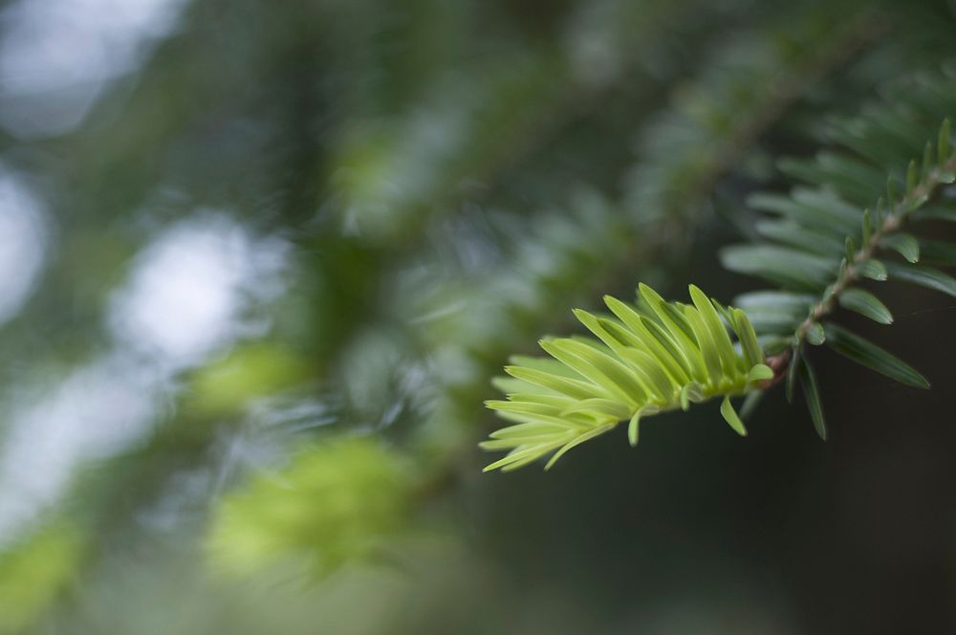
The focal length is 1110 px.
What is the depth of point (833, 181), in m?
0.211
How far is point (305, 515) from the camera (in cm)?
26.2
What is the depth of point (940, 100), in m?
0.212
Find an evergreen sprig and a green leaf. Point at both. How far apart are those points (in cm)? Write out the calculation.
Evergreen sprig: at (624, 373), depth: about 17.4 cm
Green leaf: at (873, 357), depth: about 17.7 cm
Gap in the image plane: about 4.0 cm
Depth gap = 17.7 - 17.4 = 0.3 cm
Straight-line distance = sqrt(gap in the image plane^2 + depth gap^2) = sqrt(4.0^2 + 0.3^2) = 4.0 cm
